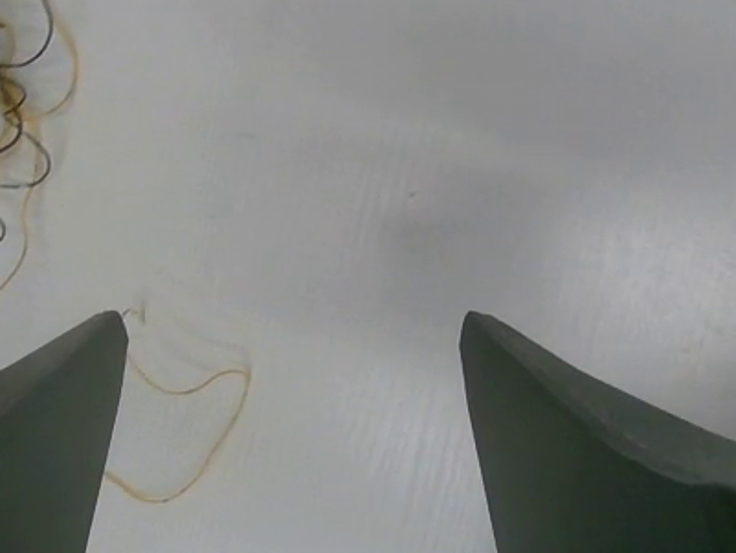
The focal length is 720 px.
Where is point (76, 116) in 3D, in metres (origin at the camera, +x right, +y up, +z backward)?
(-0.158, 0.087, -0.371)

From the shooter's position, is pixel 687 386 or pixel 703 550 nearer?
pixel 703 550

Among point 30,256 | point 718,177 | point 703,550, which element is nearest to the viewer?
point 703,550

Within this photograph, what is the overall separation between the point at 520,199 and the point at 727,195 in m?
0.086

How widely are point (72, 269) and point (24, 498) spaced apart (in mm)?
311

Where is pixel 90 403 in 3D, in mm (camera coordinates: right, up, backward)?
(-50, -23, -125)

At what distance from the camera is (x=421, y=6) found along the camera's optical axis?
336mm

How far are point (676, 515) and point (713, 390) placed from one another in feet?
0.961

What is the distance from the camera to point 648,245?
1.087 feet

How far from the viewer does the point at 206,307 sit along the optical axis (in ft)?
1.215

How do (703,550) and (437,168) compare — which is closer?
(703,550)

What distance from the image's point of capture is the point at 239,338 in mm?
369

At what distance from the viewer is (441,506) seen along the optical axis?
0.361 metres

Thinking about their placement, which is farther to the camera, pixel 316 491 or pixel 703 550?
pixel 316 491

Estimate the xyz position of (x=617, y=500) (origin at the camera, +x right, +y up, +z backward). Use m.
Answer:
(0.027, -0.025, -0.082)

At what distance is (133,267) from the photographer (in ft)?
1.231

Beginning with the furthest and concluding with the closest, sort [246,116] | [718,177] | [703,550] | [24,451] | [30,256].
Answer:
[30,256], [246,116], [718,177], [24,451], [703,550]

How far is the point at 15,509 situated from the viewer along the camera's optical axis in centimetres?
9.1

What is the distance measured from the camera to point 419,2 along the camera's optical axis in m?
0.336

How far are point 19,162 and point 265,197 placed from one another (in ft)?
0.479

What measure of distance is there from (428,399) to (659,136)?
0.159 m

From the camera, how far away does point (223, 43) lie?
35.4 centimetres

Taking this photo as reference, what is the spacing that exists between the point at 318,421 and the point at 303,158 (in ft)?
0.438
